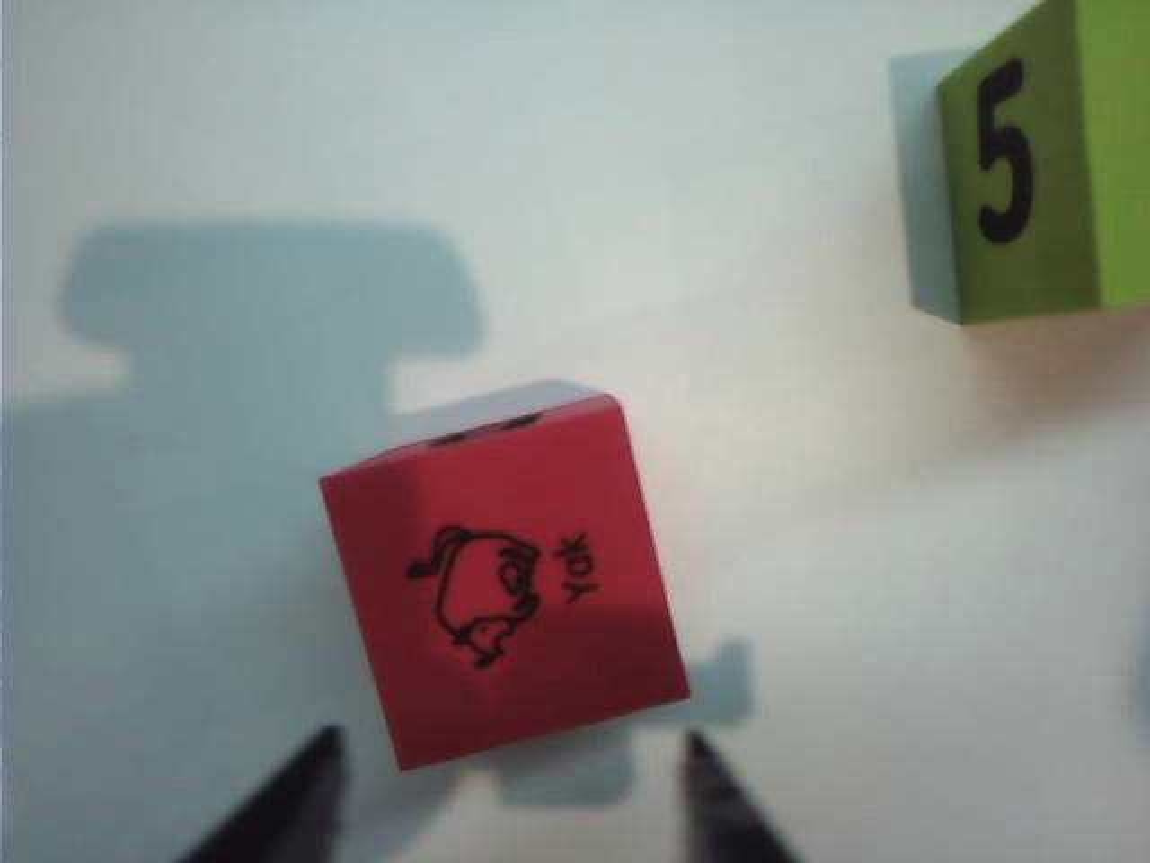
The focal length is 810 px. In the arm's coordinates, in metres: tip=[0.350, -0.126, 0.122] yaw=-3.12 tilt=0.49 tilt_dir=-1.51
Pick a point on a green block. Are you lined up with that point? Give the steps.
Green block: pixel (1048, 108)
Spot straight below the gripper: (536, 664)
Error right in the picture ≈ 0.082 m
Error up in the picture ≈ 0.094 m
Picture right, in the arm's axes = (cos(yaw), sin(yaw)) = (cos(-3.12), sin(-3.12)) = (-1.000, -0.022)
Picture up, in the arm's axes = (-sin(yaw), cos(yaw)) = (0.022, -1.000)
Move = error right · picture right + error up · picture up = 0.082 · (-1.000, -0.022) + 0.094 · (0.022, -1.000) = (-0.080, -0.096) m
Goal = tip + move = (0.350, -0.126) + (-0.080, -0.096) = (0.270, -0.222) m
Length of the move = √((-0.080)² + (-0.096)²) = 0.125 m
Lined up (within 0.02 m)? 0.125 ≥ 0.02, so no
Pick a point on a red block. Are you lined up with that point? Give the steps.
Red block: pixel (496, 549)
Spot straight below the gripper: (536, 664)
Error right in the picture ≈ -0.007 m
Error up in the picture ≈ 0.019 m
Picture right, in the arm's axes = (cos(yaw), sin(yaw)) = (cos(-3.12), sin(-3.12)) = (-1.000, -0.022)
Picture up, in the arm's axes = (-sin(yaw), cos(yaw)) = (0.022, -1.000)
Move = error right · picture right + error up · picture up = -0.007 · (-1.000, -0.022) + 0.019 · (0.022, -1.000) = (0.007, -0.019) m
Goal = tip + move = (0.350, -0.126) + (0.007, -0.019) = (0.357, -0.145) m
Length of the move = √(0.007² + (-0.019)²) = 0.02025 m
Lined up (within 0.02 m)? 0.02025 ≥ 0.02, so no
